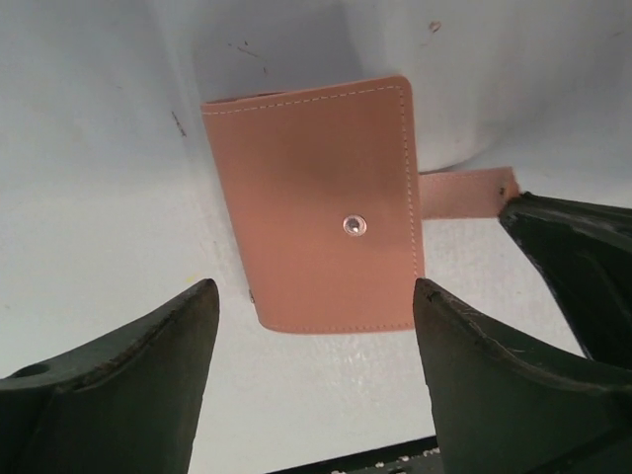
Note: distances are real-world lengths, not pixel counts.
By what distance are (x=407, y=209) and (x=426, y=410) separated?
16.8 centimetres

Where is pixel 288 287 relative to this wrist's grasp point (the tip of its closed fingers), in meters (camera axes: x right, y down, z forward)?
(-0.011, 0.004, 0.038)

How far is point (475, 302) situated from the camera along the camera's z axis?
0.229 meters

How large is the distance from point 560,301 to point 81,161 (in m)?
0.199

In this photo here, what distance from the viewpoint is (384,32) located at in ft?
0.522

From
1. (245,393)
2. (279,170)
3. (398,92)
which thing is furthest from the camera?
(245,393)

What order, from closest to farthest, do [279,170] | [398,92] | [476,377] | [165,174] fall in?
1. [476,377]
2. [398,92]
3. [279,170]
4. [165,174]

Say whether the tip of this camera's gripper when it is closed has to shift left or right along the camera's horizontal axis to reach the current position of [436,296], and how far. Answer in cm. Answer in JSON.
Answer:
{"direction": "right", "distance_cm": 3.6}

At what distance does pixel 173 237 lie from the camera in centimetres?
19.5

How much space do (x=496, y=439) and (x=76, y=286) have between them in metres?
0.194

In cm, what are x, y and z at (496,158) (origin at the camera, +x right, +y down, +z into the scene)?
(8.1, -3.5, 18.8)

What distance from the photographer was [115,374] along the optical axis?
7.5 centimetres

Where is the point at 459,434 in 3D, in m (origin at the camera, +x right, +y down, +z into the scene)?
(0.035, 0.047, 0.101)

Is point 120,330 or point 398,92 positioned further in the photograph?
point 398,92

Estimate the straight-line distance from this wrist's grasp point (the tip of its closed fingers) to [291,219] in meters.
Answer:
0.034

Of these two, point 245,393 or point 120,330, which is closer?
point 120,330

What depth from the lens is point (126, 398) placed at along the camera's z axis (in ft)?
0.259

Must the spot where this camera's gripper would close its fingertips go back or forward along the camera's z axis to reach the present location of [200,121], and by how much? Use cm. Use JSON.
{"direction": "forward", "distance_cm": 2.1}

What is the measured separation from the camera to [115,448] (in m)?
0.074

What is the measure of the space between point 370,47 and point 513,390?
0.134m

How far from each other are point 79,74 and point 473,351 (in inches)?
6.43

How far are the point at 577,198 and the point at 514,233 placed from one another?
5.7cm

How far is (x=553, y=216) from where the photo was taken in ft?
0.507

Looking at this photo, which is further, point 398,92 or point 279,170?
point 279,170

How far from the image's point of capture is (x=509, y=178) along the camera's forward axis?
17.4cm

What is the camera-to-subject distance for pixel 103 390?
0.070 metres

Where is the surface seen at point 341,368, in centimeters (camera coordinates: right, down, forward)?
(1.5, 7.6, 24.5)
